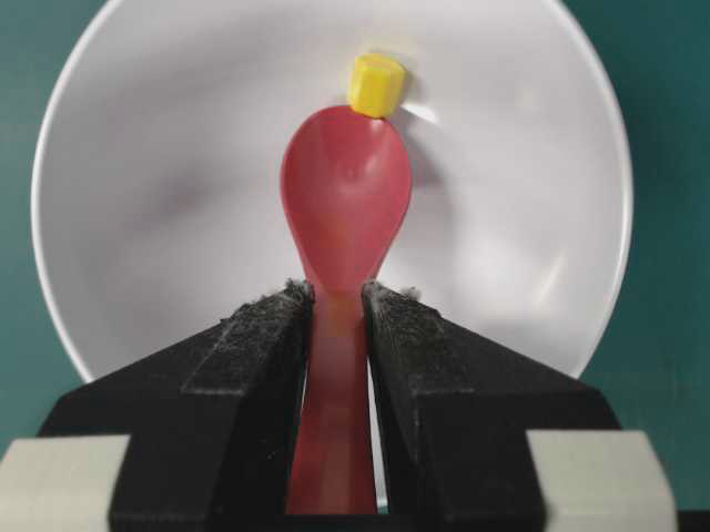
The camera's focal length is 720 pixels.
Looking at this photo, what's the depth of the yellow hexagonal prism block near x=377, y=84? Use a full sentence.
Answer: Along the camera's viewing axis, the yellow hexagonal prism block near x=377, y=84 is 0.208 m out.
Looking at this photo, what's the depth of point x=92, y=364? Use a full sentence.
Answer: Along the camera's viewing axis, point x=92, y=364 is 0.189 m out.
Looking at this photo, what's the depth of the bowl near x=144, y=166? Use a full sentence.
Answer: Along the camera's viewing axis, the bowl near x=144, y=166 is 0.214 m out.
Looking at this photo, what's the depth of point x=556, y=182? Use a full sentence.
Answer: Along the camera's viewing axis, point x=556, y=182 is 0.206 m out.
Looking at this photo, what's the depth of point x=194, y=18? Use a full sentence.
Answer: Along the camera's viewing axis, point x=194, y=18 is 0.202 m out.
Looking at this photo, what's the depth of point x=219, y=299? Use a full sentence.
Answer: Along the camera's viewing axis, point x=219, y=299 is 0.230 m out.
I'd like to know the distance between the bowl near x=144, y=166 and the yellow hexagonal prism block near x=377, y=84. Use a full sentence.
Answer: As the crow flies, the bowl near x=144, y=166 to the yellow hexagonal prism block near x=377, y=84 is 0.073 m.
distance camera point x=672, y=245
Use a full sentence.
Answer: Measured from the camera, point x=672, y=245 is 0.246 m away.
